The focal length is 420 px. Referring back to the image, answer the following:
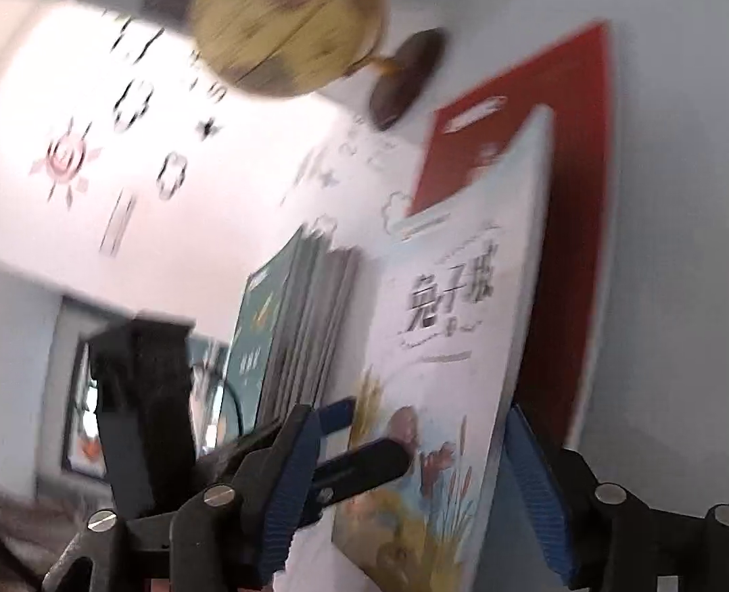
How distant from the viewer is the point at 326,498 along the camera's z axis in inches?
6.11

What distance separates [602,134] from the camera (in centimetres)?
14.8

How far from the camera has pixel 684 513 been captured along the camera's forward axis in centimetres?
8.0

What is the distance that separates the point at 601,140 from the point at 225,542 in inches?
7.46

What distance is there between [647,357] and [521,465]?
5.7 centimetres

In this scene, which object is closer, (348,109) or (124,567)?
(124,567)

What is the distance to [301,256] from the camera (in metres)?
0.35

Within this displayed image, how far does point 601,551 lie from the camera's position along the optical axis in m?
0.06

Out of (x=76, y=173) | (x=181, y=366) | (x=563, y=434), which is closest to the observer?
(x=563, y=434)

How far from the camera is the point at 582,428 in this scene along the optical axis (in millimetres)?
123

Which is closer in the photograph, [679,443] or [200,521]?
[200,521]

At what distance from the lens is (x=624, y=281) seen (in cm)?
12.7

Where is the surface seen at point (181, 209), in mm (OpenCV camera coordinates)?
(-732, -344, 1520)

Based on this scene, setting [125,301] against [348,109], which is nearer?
[348,109]

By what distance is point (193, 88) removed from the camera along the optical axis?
152.6 cm

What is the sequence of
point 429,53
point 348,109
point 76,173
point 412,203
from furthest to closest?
point 76,173 > point 348,109 > point 429,53 > point 412,203

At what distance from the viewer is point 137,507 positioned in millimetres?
154

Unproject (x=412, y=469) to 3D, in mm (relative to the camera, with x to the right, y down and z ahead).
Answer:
(19, 73, 164)

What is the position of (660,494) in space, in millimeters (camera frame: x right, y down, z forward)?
(86, 59, 89)

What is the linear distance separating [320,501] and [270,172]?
166.6 cm

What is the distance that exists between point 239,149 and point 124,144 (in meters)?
0.50

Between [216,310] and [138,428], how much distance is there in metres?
1.51

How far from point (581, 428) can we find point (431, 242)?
12.1 centimetres
